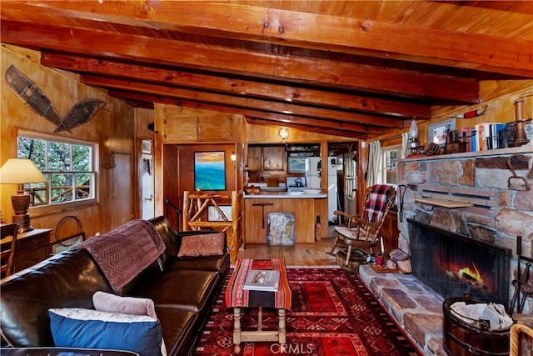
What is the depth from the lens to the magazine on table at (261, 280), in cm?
207.8
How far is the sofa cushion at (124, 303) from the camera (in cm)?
133.7
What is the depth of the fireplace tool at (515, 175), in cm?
178.0
